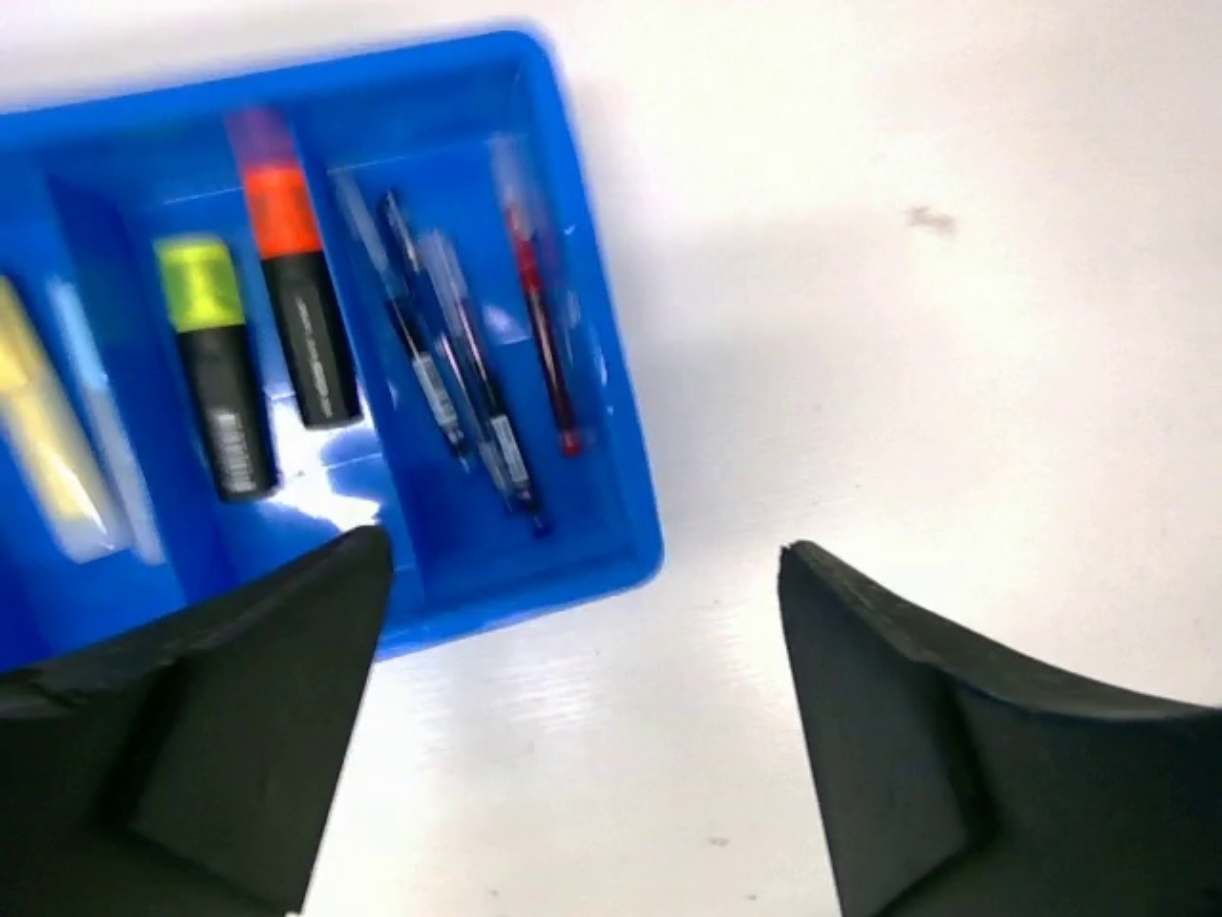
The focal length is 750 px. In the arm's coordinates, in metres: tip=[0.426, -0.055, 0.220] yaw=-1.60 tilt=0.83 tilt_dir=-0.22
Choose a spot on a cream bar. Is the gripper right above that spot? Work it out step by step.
Cream bar: at (48, 430)
Going straight down, the gripper lands at: (512, 471)
Offset right in the picture ≈ -0.184 m
Offset up in the picture ≈ 0.018 m
Picture right, in the arm's axes = (cos(yaw), sin(yaw)) = (cos(-1.60), sin(-1.60)) = (-0.029, -1.000)
Picture up, in the arm's axes = (-sin(yaw), cos(yaw)) = (1.000, -0.029)
Move = offset right × picture right + offset up × picture up = -0.184 × (-0.029, -1.000) + 0.018 × (1.000, -0.029) = (0.023, 0.183) m
Target = tip + move = (0.426, -0.055) + (0.023, 0.183) = (0.449, 0.128) m
Length of the move = √(0.023² + 0.183²) = 0.184 m
Lined up (within 0.02 m)? 0.184 ≥ 0.02, so no
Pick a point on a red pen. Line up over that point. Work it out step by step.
Red pen: at (537, 306)
Going straight down, the gripper lands at: (512, 471)
Offset right in the picture ≈ 0.011 m
Offset up in the picture ≈ 0.073 m
Picture right, in the arm's axes = (cos(yaw), sin(yaw)) = (cos(-1.60), sin(-1.60)) = (-0.029, -1.000)
Picture up, in the arm's axes = (-sin(yaw), cos(yaw)) = (1.000, -0.029)
Move = offset right × picture right + offset up × picture up = 0.011 × (-0.029, -1.000) + 0.073 × (1.000, -0.029) = (0.073, -0.013) m
Target = tip + move = (0.426, -0.055) + (0.073, -0.013) = (0.499, -0.068) m
Length of the move = √(0.073² + (-0.013)²) = 0.074 m
Lined up to begin with (within 0.02 m)? 0.074 ≥ 0.02, so no
